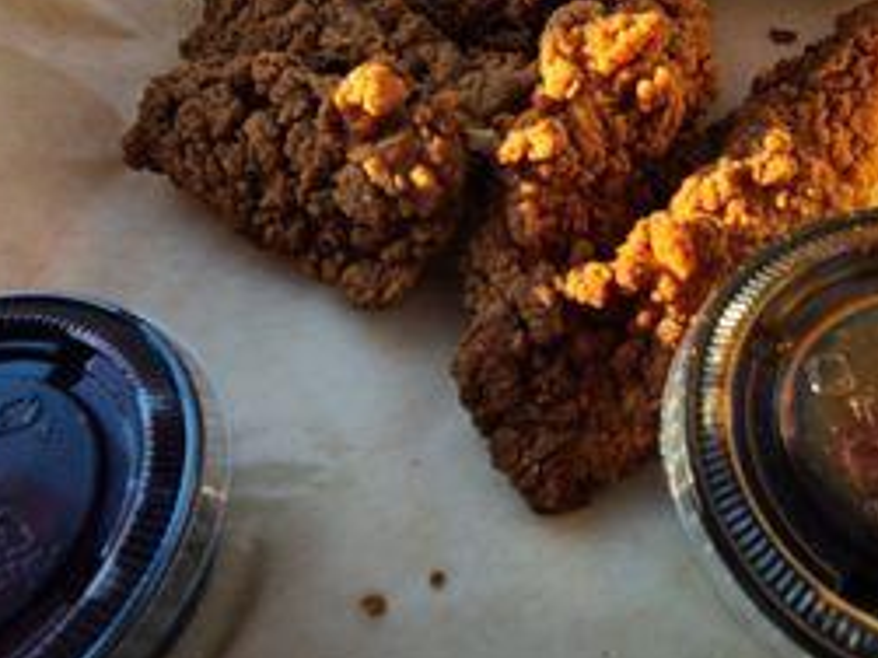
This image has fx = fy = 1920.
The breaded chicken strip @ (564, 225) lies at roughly 10 in from the camera.
